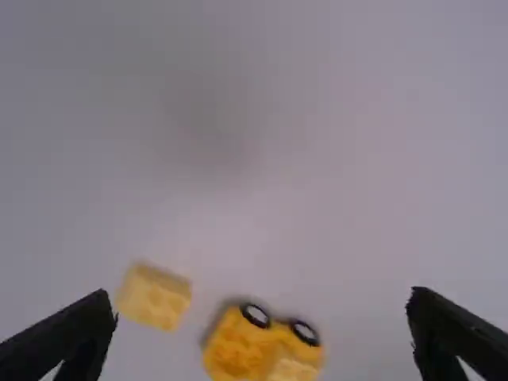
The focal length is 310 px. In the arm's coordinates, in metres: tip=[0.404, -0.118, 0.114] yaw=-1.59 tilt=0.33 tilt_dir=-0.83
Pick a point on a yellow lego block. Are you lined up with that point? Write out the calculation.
Yellow lego block: pixel (154, 297)
Spot straight below the gripper: (215, 197)
Offset right in the image ≈ -0.048 m
Offset up in the image ≈ -0.066 m
Image right, in the arm's axes = (cos(yaw), sin(yaw)) = (cos(-1.59), sin(-1.59)) = (-0.019, -1.000)
Image up, in the arm's axes = (-sin(yaw), cos(yaw)) = (1.000, -0.019)
Move = offset right × image right + offset up × image up = -0.048 × (-0.019, -1.000) + (-0.066) × (1.000, -0.019) = (-0.065, 0.049) m
Target = tip + move = (0.404, -0.118) + (-0.065, 0.049) = (0.339, -0.069) m
Length of the move = √((-0.065)² + 0.049²) = 0.081 m
Lined up (within 0.02 m)? 0.081 ≥ 0.02, so no
